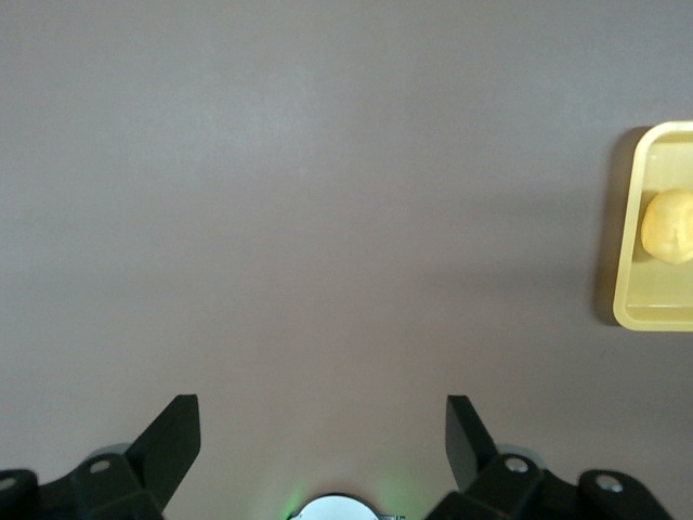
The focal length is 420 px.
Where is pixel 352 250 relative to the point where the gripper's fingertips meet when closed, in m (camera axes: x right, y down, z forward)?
(0.014, -0.082, 0.429)

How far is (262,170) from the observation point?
1.907 ft

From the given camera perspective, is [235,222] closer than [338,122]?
No

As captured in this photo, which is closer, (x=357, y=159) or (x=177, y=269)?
(x=357, y=159)

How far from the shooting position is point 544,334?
0.590 metres

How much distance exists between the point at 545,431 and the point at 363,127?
516 mm

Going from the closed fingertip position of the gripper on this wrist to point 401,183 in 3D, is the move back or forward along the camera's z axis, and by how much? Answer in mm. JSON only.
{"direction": "forward", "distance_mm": 399}

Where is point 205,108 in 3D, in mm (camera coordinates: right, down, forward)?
(-197, -213, 570)

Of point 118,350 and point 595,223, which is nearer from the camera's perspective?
point 595,223

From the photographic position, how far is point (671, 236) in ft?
1.660

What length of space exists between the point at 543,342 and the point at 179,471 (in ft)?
1.858

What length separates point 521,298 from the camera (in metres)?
0.581

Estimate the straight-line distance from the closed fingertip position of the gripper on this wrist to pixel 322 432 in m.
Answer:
0.548

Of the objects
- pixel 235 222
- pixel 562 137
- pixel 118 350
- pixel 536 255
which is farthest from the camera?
pixel 118 350

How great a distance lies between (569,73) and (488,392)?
443 millimetres

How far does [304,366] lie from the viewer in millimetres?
646

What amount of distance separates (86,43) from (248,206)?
0.309 meters

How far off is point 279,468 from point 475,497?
689 millimetres

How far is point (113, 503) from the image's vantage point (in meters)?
0.086

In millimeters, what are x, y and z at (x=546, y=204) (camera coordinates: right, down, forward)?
(258, -79, 548)

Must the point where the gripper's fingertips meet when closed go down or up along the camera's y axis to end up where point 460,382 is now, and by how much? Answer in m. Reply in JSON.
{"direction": "down", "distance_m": 0.114}

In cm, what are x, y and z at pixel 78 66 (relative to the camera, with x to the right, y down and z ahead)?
(-37.6, -27.5, 57.7)

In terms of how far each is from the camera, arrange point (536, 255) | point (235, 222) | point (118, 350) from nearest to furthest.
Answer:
point (536, 255)
point (235, 222)
point (118, 350)

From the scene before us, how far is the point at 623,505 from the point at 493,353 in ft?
1.779

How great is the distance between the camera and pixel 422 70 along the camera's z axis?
1.730 feet

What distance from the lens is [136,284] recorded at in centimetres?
64.7

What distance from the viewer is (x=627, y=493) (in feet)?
0.303
